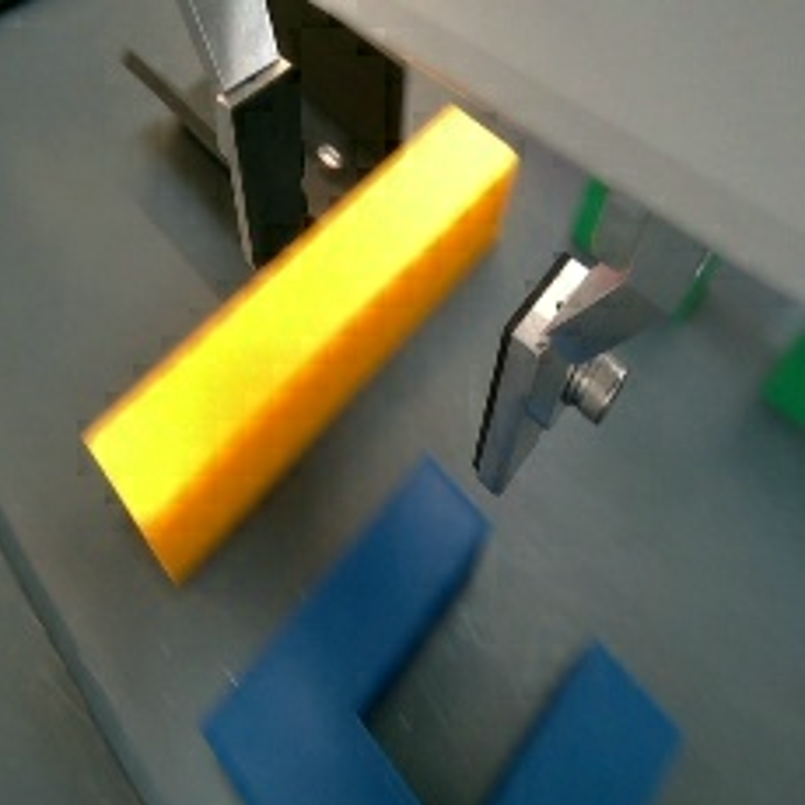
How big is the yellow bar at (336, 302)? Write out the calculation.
Physical size ≈ 19.6 cm
Endpoints: (129, 510), (498, 142)
Size in the image = √((498 - 129)² + (510 - 142)²) = 521 px
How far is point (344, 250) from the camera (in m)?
0.221
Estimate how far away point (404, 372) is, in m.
0.243
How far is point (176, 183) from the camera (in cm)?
29.3
